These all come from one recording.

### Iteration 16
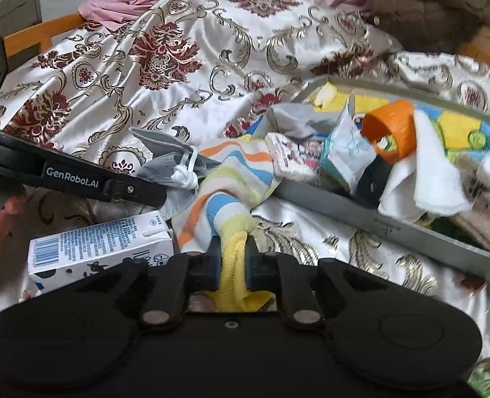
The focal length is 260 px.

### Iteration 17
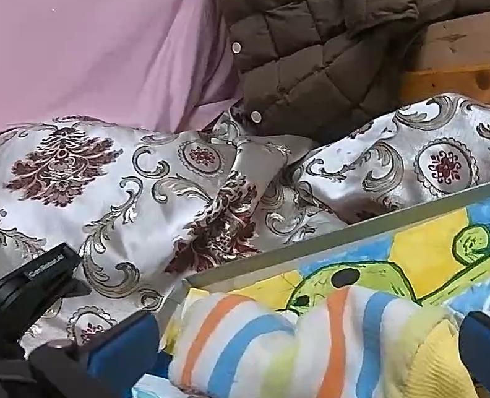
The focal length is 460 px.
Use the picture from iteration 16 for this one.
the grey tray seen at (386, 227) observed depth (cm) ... 18
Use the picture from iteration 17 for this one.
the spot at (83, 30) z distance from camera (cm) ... 105
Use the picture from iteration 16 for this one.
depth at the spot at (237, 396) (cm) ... 4
